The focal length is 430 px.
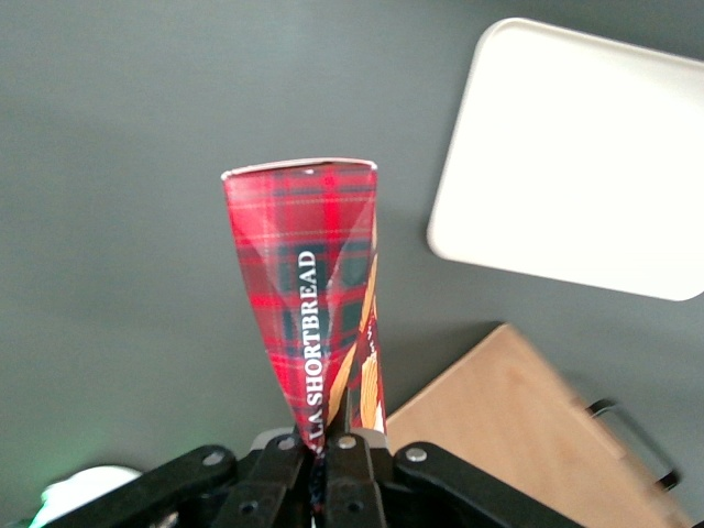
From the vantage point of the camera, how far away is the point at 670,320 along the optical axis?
57.4 cm

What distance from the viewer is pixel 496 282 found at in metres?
0.548

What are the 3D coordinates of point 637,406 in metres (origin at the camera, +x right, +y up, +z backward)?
(0.417, -0.202, -0.627)

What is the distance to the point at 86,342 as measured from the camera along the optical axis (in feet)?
1.866

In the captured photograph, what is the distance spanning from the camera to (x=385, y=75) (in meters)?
0.456

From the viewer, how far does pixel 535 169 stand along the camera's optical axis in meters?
0.491

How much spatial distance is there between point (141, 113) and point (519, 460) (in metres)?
0.532

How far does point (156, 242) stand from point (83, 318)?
0.154m

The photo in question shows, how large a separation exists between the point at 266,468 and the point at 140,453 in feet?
2.158

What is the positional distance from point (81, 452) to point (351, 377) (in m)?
0.696

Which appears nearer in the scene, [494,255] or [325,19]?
[325,19]

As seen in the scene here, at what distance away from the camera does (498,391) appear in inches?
19.22

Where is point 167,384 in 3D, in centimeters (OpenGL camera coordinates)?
(-26.3, -16.1, -59.6)

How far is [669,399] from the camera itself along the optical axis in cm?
62.3

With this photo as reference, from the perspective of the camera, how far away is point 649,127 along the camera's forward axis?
0.476m

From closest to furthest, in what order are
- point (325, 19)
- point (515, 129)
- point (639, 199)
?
point (325, 19) → point (515, 129) → point (639, 199)

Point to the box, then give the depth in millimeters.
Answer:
(314, 292), 112 millimeters

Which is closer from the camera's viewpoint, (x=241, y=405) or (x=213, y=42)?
(x=213, y=42)
